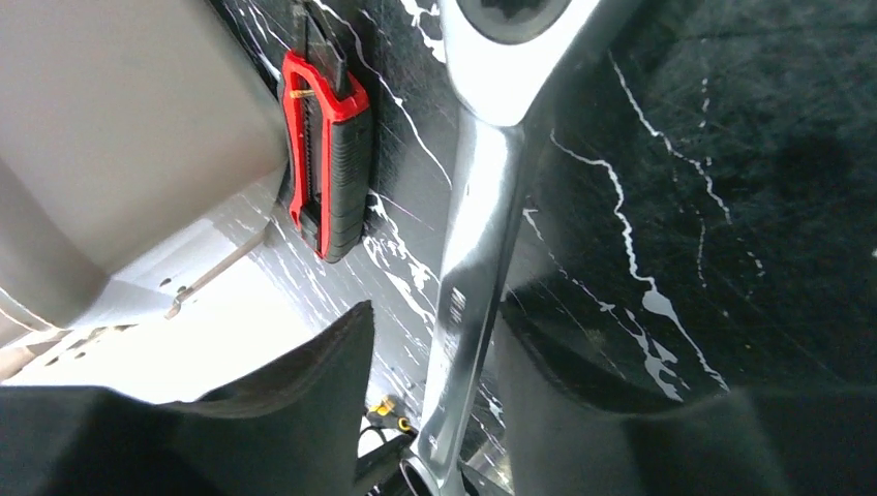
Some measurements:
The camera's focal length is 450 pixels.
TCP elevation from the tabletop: 0.7 in.
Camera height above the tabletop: 2.5 in.
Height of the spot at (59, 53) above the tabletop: 2.3 in.
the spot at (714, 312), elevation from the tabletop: 0.0 in.
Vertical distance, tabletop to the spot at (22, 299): 4.2 in.
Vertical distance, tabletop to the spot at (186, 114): 1.5 in.
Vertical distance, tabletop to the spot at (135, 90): 1.8 in.
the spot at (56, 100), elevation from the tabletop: 2.7 in.
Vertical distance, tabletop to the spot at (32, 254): 3.9 in.
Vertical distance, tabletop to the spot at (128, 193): 2.7 in.
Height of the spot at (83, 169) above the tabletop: 2.9 in.
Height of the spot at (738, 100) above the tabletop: 0.0 in.
